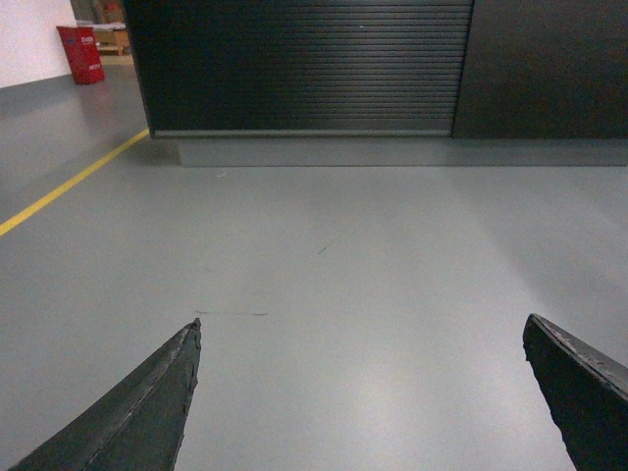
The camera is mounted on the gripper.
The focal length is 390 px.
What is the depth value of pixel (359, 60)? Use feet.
About 5.3 feet from the camera.
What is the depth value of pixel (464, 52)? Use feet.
About 4.9 feet from the camera.
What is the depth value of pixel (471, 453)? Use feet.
About 2.1 feet from the camera.
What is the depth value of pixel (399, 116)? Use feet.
About 5.6 feet from the camera.
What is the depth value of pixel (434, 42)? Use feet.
About 5.0 feet from the camera.
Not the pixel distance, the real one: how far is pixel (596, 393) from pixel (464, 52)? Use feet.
I get 5.6 feet.
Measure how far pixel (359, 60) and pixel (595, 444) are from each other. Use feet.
approx 5.7 feet
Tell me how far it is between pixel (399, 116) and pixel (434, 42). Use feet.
They're about 1.0 feet apart.
